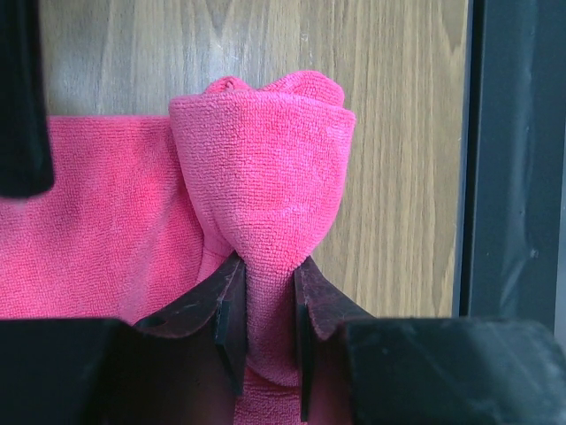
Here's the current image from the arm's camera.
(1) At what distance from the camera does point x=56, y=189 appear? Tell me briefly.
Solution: Maybe 5.0 inches.
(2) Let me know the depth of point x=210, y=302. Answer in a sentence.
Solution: I'd estimate 3.5 inches.
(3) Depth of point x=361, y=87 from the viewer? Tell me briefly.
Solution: Estimated at 8.0 inches.
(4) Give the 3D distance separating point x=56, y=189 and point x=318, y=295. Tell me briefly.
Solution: Roughly 4.1 inches.
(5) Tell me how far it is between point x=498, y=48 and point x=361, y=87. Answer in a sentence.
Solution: I'd say 5.8 inches.
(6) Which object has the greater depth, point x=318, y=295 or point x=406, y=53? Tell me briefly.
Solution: Point x=406, y=53, I'd say.
